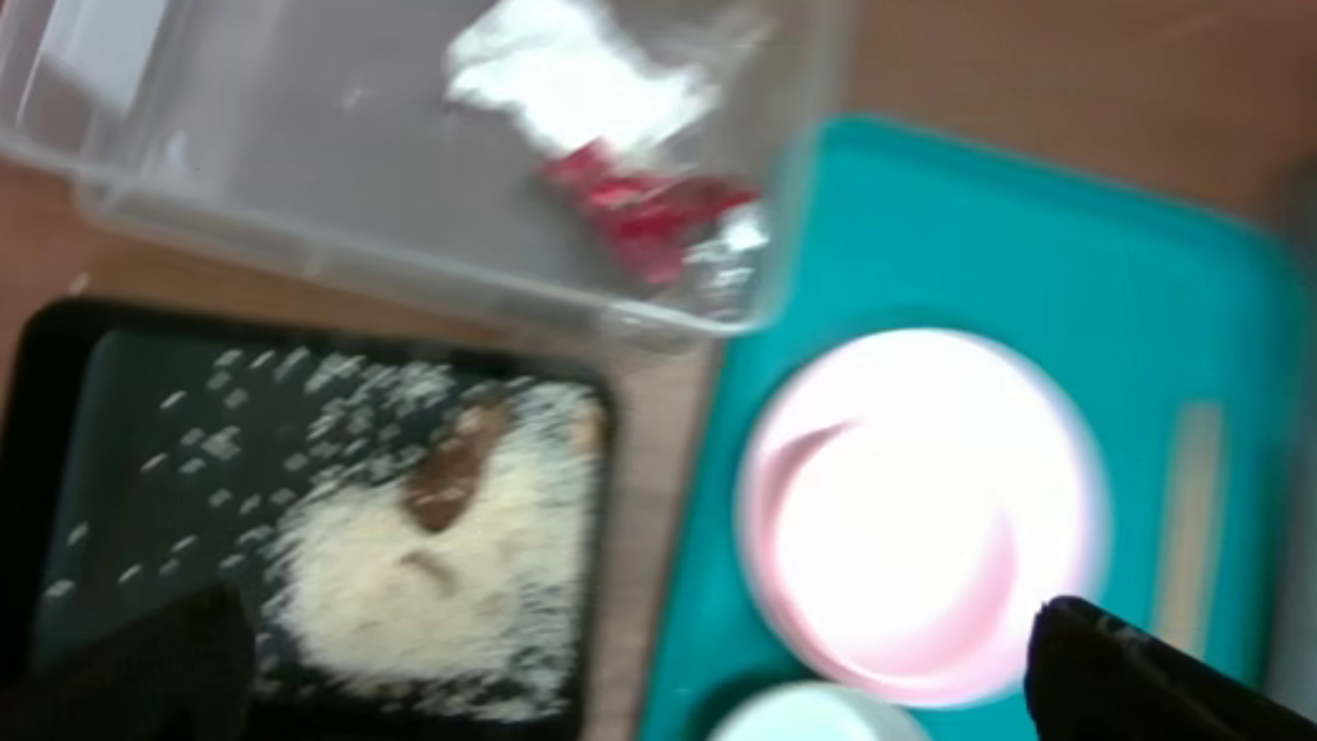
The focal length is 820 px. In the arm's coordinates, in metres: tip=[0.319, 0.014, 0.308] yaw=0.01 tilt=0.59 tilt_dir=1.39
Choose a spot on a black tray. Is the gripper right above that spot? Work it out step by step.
Black tray: at (108, 354)
Going straight down, the gripper lands at: (561, 485)
Offset right in the image ~ -0.220 m
Offset up in the image ~ 0.060 m
Image right, in the arm's axes = (cos(yaw), sin(yaw)) = (cos(0.01), sin(0.01)) = (1.000, 0.010)
Image up, in the arm's axes = (-sin(yaw), cos(yaw)) = (-0.010, 1.000)
Move = offset right * image right + offset up * image up = -0.220 * (1.000, 0.010) + 0.060 * (-0.010, 1.000) = (-0.221, 0.058) m
Goal = tip + move = (0.319, 0.014) + (-0.221, 0.058) = (0.098, 0.072) m
Distance to move = sqrt((-0.221)**2 + 0.058**2) = 0.228 m
Lined up (within 0.02 m)? 0.228 >= 0.02, so no
